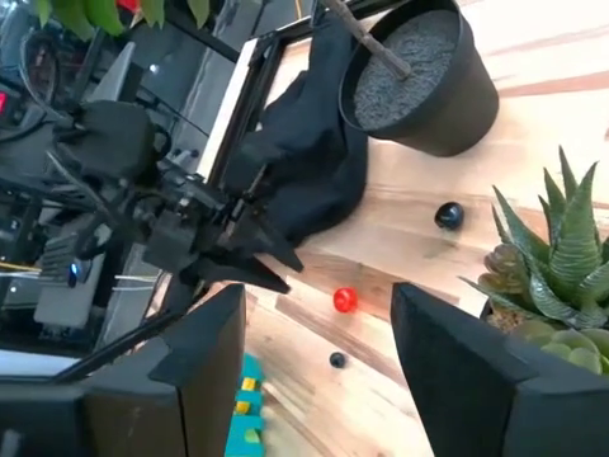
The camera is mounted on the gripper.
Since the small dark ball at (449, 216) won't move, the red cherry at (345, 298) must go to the right in the image to meet it.
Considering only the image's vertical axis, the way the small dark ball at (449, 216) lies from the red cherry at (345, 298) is up.
